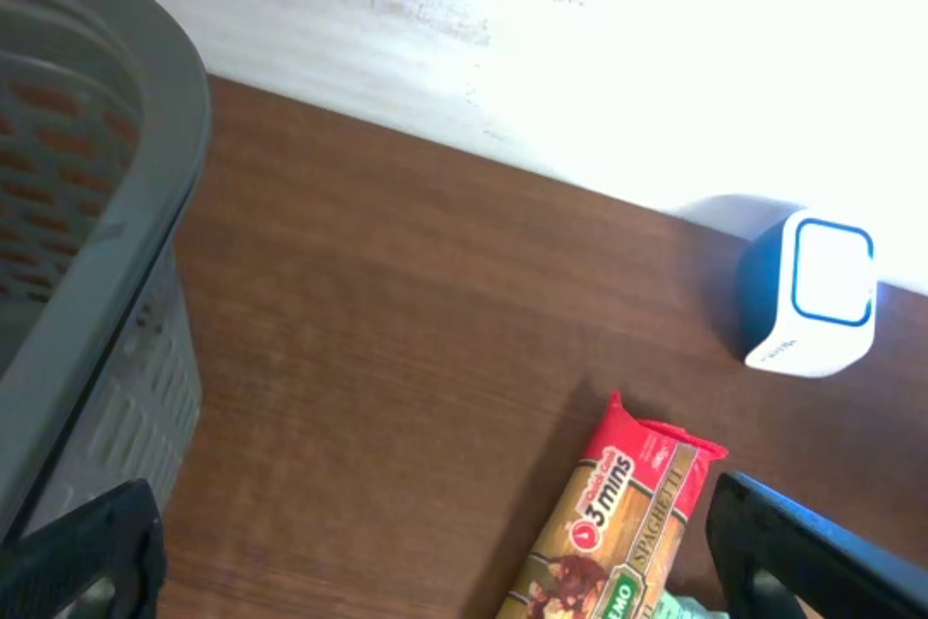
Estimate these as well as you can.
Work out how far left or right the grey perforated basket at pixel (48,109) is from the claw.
left by 160 millimeters
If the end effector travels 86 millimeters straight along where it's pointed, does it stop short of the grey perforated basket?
yes
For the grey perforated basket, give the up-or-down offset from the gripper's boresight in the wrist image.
up by 47 millimeters
